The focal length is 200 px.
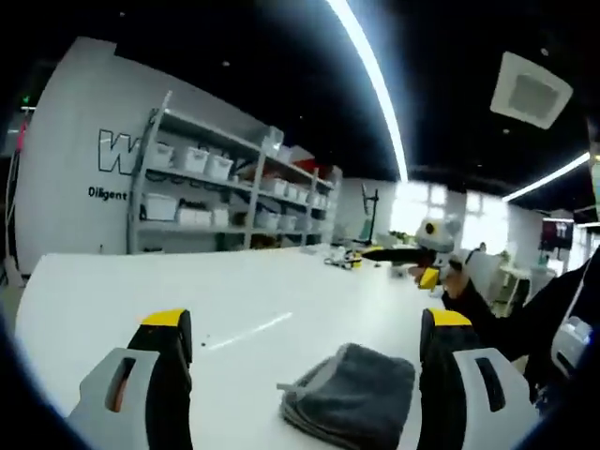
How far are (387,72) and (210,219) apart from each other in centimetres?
300.0

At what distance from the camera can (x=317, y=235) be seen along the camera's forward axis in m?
4.983

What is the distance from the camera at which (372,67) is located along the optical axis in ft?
4.647

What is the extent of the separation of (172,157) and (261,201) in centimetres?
203.2

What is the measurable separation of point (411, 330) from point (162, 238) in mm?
2595

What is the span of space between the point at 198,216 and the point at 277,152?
4.999 ft

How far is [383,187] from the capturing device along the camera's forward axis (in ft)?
18.654

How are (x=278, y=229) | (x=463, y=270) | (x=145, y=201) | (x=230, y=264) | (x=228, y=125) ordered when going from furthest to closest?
(x=278, y=229)
(x=228, y=125)
(x=145, y=201)
(x=230, y=264)
(x=463, y=270)

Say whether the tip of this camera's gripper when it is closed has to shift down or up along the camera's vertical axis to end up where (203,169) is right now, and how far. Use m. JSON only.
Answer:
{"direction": "up", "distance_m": 0.629}

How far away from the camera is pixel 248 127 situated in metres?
3.073

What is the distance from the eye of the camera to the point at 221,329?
0.370 meters

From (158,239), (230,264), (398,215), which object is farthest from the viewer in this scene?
(398,215)

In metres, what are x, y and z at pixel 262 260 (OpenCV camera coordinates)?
(-0.226, 0.189, 1.046)

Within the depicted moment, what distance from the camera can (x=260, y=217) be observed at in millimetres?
3206

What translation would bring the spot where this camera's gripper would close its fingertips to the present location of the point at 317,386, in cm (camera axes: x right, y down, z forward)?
(2.1, 17.6, 8.7)

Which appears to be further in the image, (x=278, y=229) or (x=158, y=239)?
(x=278, y=229)

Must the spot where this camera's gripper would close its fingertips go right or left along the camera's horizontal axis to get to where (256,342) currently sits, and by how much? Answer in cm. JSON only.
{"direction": "left", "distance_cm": 9.7}

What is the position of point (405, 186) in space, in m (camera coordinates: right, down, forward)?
(3.052, -1.169, 5.392)

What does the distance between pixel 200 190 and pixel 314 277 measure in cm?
228.0

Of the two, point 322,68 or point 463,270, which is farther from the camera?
point 322,68

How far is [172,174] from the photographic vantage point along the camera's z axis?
79.05 inches

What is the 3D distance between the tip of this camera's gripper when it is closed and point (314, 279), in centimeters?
77.3

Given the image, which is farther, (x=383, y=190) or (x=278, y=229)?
(x=383, y=190)

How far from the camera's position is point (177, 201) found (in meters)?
2.193

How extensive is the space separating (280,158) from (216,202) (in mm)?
1173

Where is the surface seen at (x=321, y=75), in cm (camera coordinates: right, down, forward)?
(23.0, -201.8, 214.1)

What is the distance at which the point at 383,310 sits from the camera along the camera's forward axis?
0.618m
